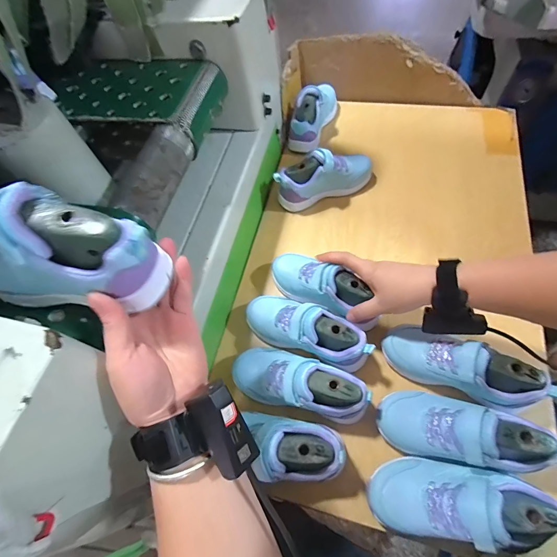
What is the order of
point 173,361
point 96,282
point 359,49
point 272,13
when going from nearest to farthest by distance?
point 96,282 → point 173,361 → point 272,13 → point 359,49

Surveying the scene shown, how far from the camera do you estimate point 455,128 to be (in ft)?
2.165

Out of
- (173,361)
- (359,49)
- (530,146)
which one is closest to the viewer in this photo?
(173,361)

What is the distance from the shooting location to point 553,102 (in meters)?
1.035

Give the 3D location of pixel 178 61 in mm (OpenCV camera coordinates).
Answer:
(-145, -317, 462)

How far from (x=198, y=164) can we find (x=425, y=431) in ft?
1.701

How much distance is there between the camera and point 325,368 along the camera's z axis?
16.00 inches

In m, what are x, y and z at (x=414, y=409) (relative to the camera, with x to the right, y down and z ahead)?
(0.168, 0.162, 0.391)

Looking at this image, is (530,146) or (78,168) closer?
(78,168)

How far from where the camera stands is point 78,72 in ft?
1.586

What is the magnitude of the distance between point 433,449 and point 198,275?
14.17 inches

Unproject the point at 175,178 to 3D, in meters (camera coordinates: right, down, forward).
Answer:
(-0.127, -0.123, 0.389)

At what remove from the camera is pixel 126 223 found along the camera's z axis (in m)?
0.233

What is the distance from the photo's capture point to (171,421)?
9.92 inches

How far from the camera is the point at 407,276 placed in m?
0.392

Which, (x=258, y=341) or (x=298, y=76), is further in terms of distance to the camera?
(x=298, y=76)

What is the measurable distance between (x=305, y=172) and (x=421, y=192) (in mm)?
238

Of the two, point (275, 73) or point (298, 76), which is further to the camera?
point (298, 76)

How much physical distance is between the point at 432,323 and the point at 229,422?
11.62 inches

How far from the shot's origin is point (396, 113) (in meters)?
0.726

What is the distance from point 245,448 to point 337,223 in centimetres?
43.8

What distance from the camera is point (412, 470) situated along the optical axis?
0.372 m

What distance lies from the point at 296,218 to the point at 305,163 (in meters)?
0.100
